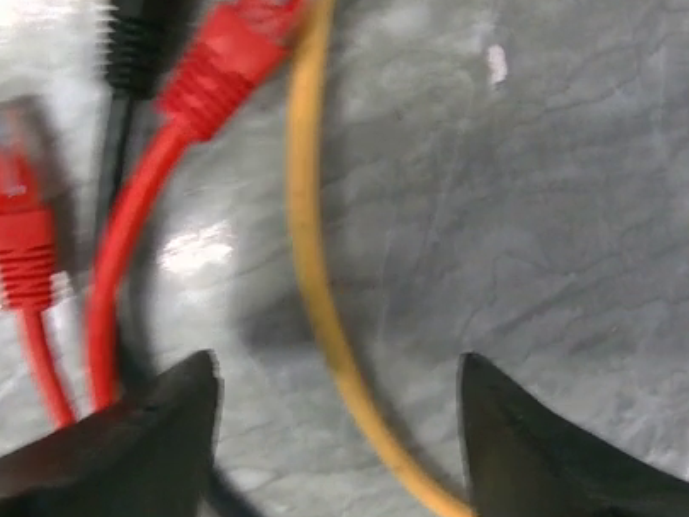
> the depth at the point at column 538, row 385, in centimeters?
~15.9cm
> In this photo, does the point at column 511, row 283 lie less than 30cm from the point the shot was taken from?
Yep
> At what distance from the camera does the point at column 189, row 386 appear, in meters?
~0.121m
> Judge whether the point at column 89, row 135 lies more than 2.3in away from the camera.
Yep
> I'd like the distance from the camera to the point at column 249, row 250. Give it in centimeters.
~15.1cm
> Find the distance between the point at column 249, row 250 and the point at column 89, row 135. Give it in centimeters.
~4.1cm
